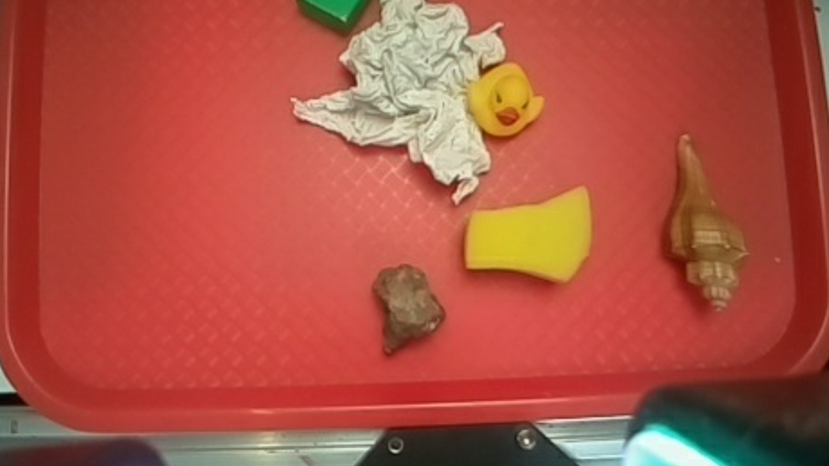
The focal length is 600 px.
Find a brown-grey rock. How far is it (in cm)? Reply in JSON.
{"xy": [407, 306], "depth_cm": 28.3}
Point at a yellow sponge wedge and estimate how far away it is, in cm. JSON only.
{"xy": [530, 237], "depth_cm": 29.3}
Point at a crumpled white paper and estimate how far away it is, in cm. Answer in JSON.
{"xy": [412, 82], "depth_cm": 29.8}
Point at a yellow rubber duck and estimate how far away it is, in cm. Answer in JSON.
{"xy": [506, 102], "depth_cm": 29.8}
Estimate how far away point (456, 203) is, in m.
0.302
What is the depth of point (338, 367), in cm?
29.7
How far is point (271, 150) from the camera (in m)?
0.306
